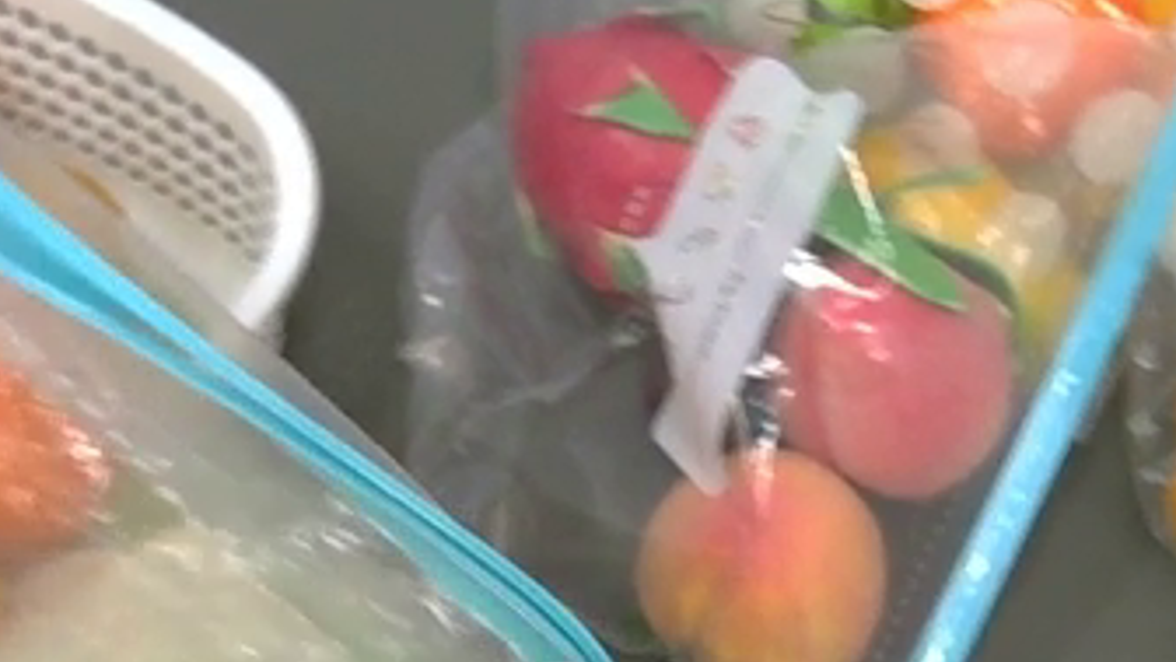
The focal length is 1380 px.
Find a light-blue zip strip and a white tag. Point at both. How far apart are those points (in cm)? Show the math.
Light-blue zip strip: at (1121, 271), depth ≈ 40.9 cm
White tag: at (771, 141), depth ≈ 37.2 cm
Offset in the image plane ≈ 11.1 cm
Depth offset = 40.9 − 37.2 = 3.7 cm
Distance = √(offset in the image plane² + depth offset²) = √(11.1² + 3.7²) = 11.7 cm
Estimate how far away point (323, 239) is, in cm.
49.5
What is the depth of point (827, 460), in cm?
40.3
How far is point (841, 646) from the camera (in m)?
0.395
